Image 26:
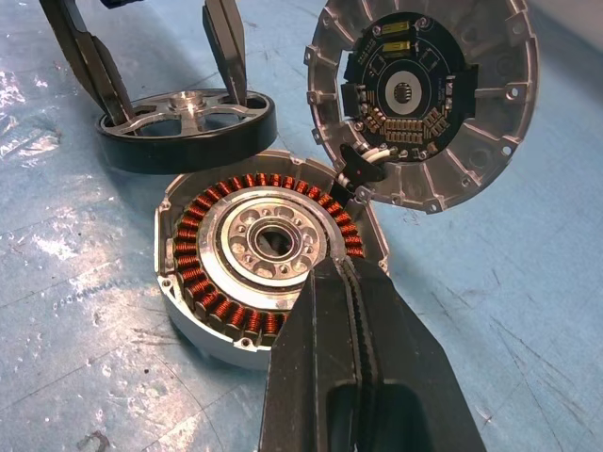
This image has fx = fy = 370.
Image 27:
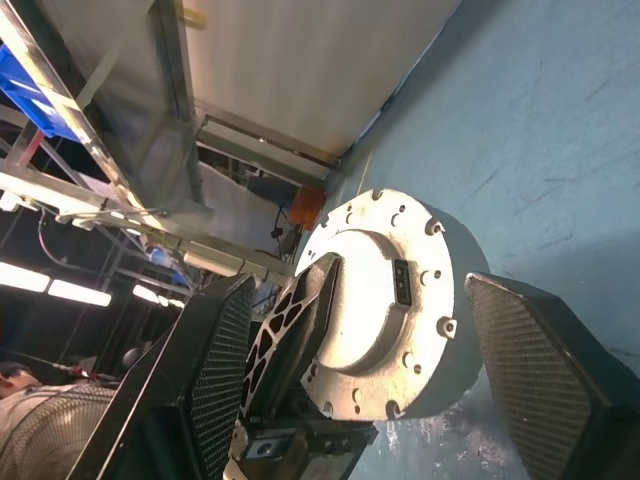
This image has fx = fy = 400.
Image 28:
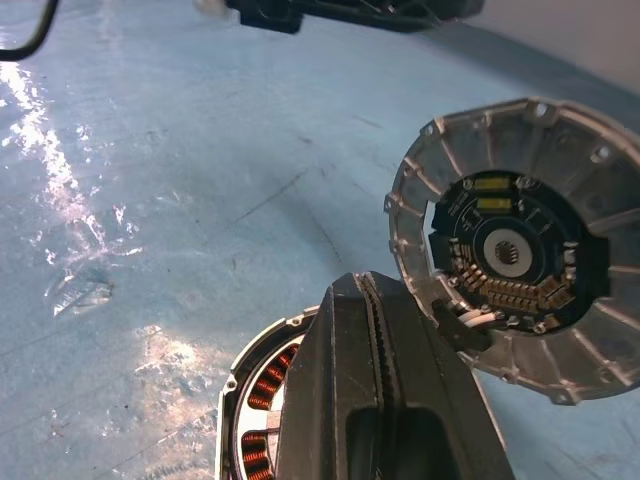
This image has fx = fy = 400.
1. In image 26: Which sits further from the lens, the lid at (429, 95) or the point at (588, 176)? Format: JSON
{"answer": "point at (588, 176)"}
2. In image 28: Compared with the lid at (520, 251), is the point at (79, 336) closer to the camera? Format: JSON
{"answer": false}
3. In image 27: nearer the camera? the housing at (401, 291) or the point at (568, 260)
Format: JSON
{"answer": "housing at (401, 291)"}
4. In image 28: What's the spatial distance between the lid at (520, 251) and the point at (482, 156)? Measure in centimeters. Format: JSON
{"answer_cm": 3.0}
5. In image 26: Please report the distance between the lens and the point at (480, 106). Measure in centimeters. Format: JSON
{"answer_cm": 11.8}
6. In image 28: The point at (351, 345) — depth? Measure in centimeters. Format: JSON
{"answer_cm": 7.1}
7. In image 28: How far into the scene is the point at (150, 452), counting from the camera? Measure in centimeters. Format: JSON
{"answer_cm": 14.3}
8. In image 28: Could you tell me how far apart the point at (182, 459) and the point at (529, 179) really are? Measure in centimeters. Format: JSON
{"answer_cm": 14.7}
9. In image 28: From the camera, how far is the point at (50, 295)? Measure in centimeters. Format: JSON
{"answer_cm": 18.7}
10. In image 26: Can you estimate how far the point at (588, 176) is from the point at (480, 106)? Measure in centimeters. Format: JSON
{"answer_cm": 22.7}
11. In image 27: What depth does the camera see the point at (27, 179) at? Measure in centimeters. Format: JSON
{"answer_cm": 83.9}
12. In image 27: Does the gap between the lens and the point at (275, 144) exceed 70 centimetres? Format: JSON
{"answer": true}
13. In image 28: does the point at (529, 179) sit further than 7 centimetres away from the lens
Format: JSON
{"answer": true}
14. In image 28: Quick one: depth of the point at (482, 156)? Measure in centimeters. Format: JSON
{"answer_cm": 11.2}
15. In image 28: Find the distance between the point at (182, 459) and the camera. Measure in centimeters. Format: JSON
{"answer_cm": 14.2}
